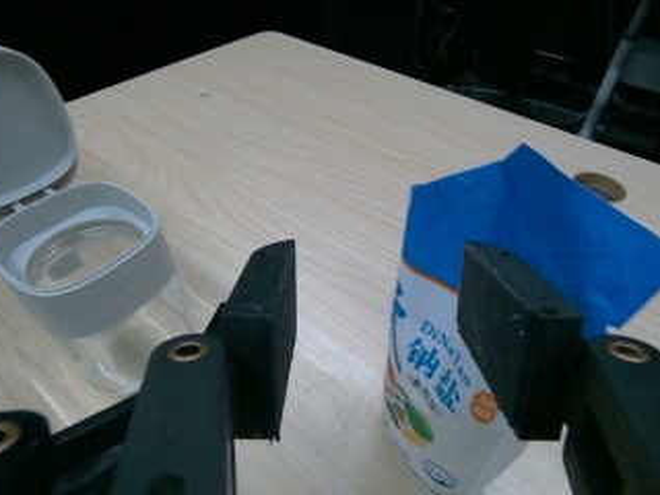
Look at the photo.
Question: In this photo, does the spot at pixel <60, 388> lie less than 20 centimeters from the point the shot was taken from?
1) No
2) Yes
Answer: 1) No

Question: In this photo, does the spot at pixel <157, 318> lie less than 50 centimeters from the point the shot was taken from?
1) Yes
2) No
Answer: 1) Yes

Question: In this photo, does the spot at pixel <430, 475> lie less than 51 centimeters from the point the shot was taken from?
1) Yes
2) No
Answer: 1) Yes

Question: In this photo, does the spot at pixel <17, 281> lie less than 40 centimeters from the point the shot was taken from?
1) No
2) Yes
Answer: 2) Yes

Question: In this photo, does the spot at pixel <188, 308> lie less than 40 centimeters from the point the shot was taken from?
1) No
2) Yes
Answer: 2) Yes

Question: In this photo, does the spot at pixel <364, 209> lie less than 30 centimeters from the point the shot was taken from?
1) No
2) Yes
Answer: 1) No

